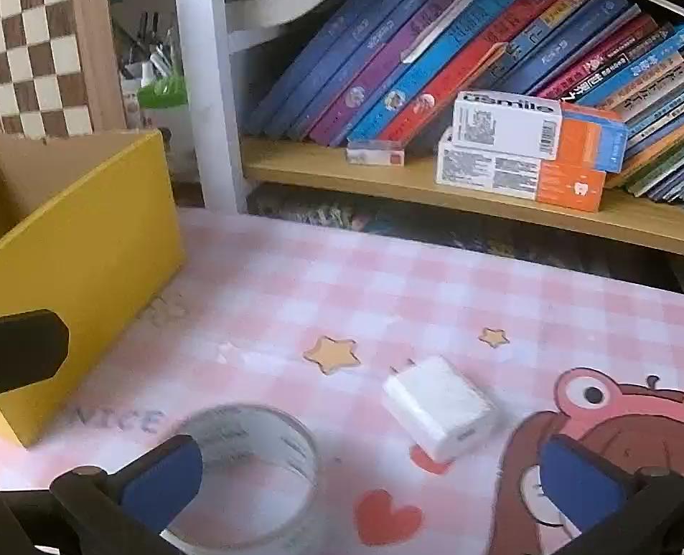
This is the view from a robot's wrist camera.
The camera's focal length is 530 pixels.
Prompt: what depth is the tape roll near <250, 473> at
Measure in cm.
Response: 27.0 cm.

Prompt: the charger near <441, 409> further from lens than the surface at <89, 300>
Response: no

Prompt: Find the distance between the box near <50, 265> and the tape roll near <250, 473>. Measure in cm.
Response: 17.1 cm or so.

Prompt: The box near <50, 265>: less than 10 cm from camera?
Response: no

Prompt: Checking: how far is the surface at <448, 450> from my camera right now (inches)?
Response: 10.5 in.

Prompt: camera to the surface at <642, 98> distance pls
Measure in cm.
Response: That's 40.1 cm.

